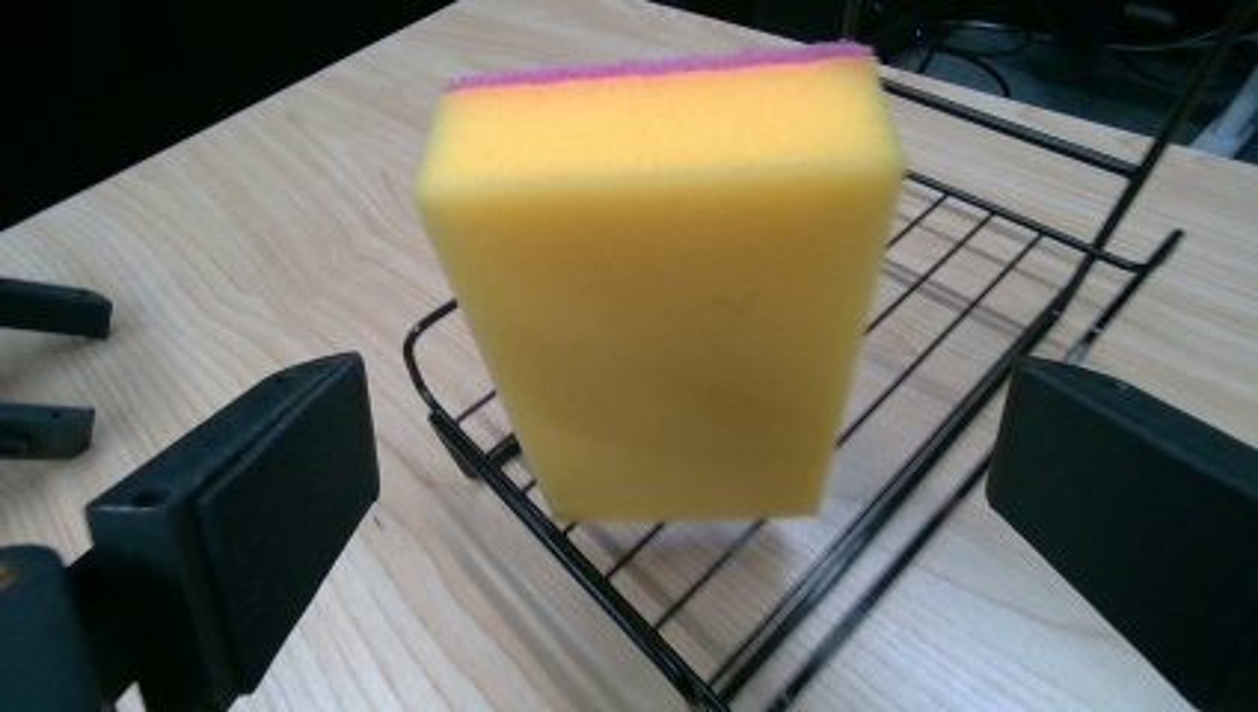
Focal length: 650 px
Operator: Check whether the width of the sponge is under 0.2 metres.
Robot: Yes.
